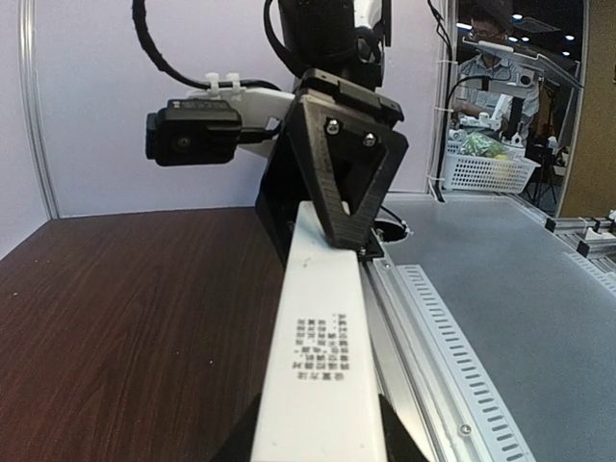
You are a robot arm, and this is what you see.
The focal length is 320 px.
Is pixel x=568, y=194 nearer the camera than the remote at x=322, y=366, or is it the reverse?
The closer one is the remote at x=322, y=366.
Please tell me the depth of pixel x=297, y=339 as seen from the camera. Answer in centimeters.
About 8.9 cm.
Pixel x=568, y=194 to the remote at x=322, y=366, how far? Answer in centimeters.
Roughly 324.3 cm in a straight line.
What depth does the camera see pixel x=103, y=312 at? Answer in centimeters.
That's 36.5 cm.
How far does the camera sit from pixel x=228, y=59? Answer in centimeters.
Around 59.9 cm.
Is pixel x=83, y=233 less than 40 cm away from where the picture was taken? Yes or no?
No.
